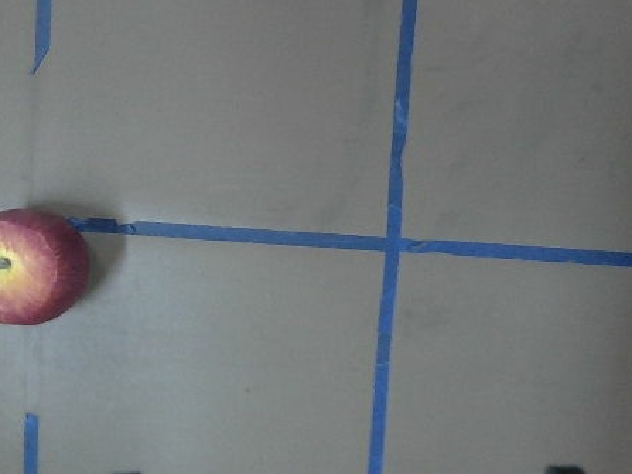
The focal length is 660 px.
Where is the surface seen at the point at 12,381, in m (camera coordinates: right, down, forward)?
(-0.215, 0.102, 0.455)

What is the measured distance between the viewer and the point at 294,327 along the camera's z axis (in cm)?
45.5

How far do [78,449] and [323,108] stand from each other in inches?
11.59

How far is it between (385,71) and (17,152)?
254mm

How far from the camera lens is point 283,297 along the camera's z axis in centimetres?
45.3

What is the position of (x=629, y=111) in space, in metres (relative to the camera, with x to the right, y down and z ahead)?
(0.209, -0.084, 0.448)

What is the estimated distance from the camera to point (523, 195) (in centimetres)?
45.1

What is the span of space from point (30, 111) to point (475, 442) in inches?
15.06

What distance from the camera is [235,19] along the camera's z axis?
435 millimetres

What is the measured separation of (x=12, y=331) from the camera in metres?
0.452

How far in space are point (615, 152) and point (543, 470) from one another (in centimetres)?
22.6

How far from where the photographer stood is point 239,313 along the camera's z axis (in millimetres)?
453

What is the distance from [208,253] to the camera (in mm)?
449

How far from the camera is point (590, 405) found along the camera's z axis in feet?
1.525

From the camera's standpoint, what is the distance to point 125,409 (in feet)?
1.502

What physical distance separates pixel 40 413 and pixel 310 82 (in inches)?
11.74

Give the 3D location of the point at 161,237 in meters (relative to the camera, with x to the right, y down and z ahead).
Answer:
(-0.106, 0.000, 0.448)

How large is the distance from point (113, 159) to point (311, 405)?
0.218 meters
